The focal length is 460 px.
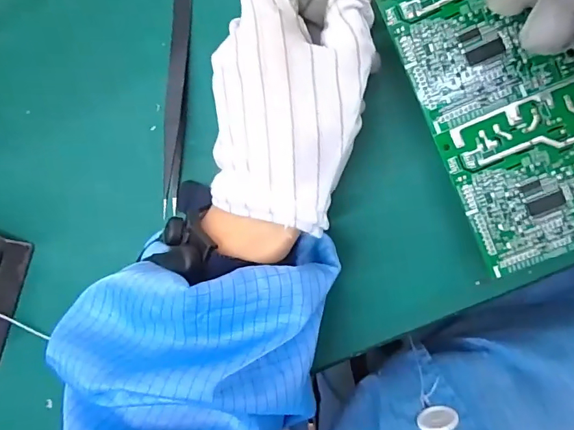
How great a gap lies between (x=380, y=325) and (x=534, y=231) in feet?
0.353

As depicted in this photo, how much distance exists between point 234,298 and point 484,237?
0.448ft

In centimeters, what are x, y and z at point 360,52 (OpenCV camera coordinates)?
(3.2, -7.2, 19.8)

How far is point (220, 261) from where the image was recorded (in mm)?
215

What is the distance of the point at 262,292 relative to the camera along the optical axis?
0.668ft

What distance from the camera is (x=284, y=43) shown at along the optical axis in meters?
0.187

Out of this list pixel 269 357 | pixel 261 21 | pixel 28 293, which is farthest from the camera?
pixel 28 293

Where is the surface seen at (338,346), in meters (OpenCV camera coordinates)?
(0.033, 0.082, 0.291)

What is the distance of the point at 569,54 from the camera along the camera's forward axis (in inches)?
8.70

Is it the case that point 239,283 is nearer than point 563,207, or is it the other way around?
point 239,283

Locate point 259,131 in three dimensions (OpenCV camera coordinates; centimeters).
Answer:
(-1.2, -3.6, 19.7)

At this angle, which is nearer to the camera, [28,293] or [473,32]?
[473,32]

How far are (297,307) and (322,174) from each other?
6.1cm

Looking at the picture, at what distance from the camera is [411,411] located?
0.798 ft

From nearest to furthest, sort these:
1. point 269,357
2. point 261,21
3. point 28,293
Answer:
1. point 261,21
2. point 269,357
3. point 28,293

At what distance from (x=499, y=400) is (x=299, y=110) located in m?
0.179

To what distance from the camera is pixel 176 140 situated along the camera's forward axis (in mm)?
262

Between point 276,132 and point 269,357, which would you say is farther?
point 269,357

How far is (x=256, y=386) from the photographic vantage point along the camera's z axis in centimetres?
21.1

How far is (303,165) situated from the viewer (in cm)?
19.9

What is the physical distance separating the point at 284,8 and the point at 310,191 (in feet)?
0.258

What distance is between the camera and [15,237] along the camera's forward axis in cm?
29.7

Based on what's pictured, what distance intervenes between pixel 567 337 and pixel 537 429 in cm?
5.5
